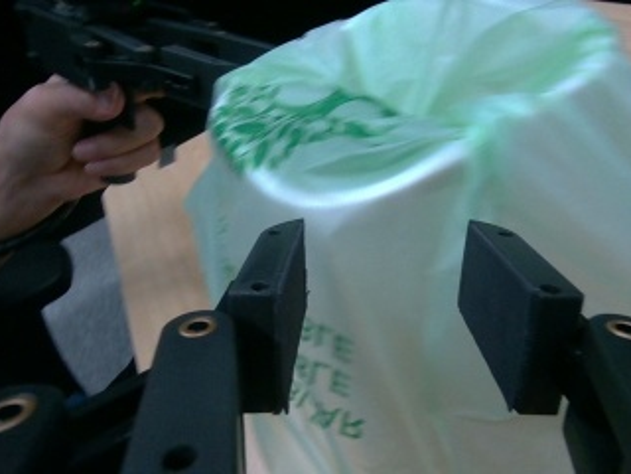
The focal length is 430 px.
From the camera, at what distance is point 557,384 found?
72 mm

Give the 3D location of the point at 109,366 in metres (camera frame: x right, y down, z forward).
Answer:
(-0.566, 0.357, 1.216)

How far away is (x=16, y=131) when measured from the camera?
264mm

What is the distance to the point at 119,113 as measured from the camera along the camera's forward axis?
252mm

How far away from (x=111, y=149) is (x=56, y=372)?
32.5cm

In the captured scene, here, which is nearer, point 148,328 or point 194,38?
point 194,38

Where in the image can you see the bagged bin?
[478,198]

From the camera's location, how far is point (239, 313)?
0.073 m

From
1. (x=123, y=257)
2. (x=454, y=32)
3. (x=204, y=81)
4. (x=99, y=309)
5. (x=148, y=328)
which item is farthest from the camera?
(x=99, y=309)

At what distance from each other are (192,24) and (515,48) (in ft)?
0.598

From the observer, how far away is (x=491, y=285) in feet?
0.278

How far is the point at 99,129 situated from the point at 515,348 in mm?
265

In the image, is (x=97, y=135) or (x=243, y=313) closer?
(x=243, y=313)

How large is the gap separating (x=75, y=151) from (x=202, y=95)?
0.369 feet

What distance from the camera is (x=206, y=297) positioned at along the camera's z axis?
339mm

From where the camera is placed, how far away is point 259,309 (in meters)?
0.073

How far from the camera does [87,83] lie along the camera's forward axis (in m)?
0.222

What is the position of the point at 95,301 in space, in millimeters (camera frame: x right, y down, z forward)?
(-713, 209, 1438)
